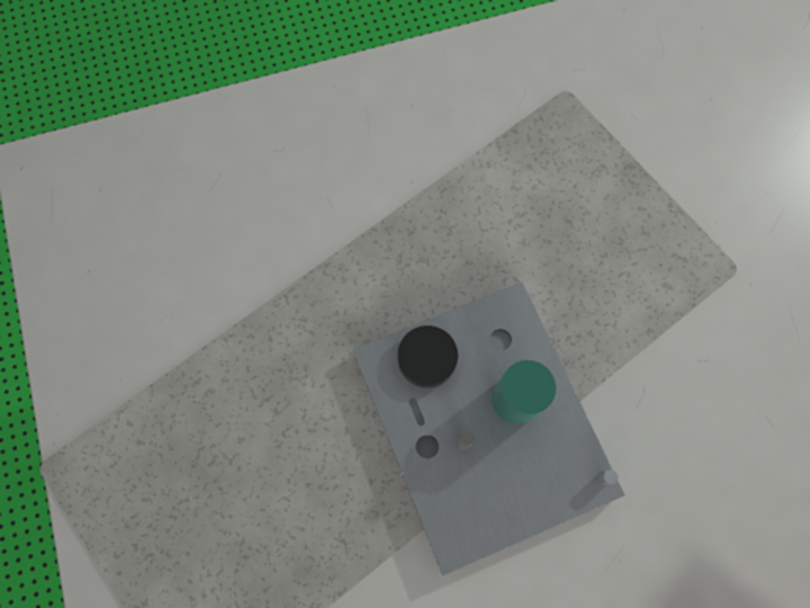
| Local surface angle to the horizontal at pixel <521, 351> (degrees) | 0 |
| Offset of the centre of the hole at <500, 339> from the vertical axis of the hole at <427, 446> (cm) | 11.3 |
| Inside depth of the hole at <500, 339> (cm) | 0.6 |
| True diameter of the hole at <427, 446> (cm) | 2.0 |
